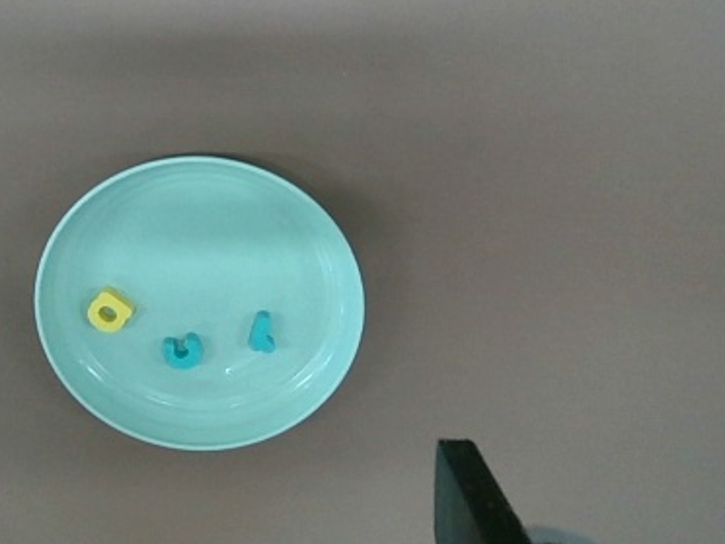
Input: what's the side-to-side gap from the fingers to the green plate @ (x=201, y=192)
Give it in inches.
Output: left: 1.1
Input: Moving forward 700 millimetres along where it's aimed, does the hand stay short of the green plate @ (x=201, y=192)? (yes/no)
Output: No.
